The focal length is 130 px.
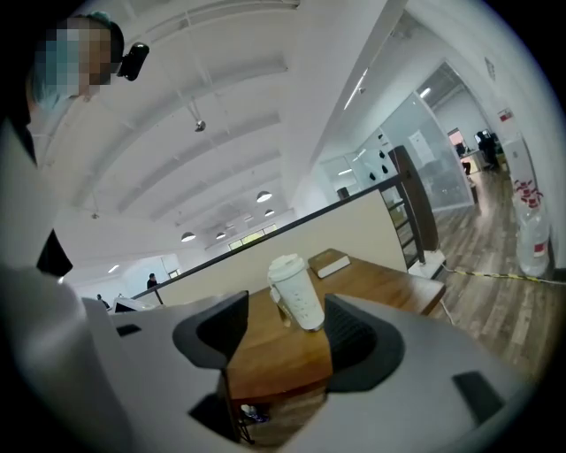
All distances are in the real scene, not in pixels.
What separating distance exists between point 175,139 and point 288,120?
8.192 ft

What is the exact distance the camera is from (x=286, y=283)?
0.848 ft

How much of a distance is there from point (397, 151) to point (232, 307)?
1.63 meters

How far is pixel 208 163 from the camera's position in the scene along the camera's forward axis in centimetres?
311.4

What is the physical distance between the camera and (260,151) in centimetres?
365.1

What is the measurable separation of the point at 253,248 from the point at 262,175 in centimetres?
453.7

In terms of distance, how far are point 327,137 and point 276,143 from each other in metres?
2.09

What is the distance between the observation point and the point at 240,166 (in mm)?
3891

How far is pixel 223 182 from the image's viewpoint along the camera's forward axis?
4.05 metres

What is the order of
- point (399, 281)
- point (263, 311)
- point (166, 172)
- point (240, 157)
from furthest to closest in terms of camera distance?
1. point (240, 157)
2. point (166, 172)
3. point (263, 311)
4. point (399, 281)

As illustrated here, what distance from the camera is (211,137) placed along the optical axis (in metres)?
2.51

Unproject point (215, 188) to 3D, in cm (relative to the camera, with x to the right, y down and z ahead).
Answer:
(-236.7, -129.7, 410.9)

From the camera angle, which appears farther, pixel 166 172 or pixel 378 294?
pixel 166 172

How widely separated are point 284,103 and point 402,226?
3161 millimetres

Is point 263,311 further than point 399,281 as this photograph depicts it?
Yes

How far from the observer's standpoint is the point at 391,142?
2285 mm

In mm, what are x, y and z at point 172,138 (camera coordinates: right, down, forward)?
(-2299, -1816, 1936)

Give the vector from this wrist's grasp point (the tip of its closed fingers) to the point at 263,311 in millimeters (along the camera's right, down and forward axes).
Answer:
(-82, 282, 366)

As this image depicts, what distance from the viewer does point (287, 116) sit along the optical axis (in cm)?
248.9

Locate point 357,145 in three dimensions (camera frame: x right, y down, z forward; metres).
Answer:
(2.054, -2.330, 3.180)

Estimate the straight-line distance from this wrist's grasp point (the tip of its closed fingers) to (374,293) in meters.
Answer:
0.33

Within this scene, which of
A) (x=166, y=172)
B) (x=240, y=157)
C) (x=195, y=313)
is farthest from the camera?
(x=240, y=157)

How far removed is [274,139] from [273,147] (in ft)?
1.04

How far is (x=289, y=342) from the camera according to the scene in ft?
0.87

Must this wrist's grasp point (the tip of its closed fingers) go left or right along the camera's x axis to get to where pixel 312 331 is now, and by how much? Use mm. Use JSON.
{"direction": "right", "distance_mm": 72}

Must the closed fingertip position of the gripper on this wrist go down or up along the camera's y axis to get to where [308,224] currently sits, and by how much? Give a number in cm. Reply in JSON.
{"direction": "up", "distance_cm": 7.1}

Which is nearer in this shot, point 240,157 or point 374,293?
point 374,293
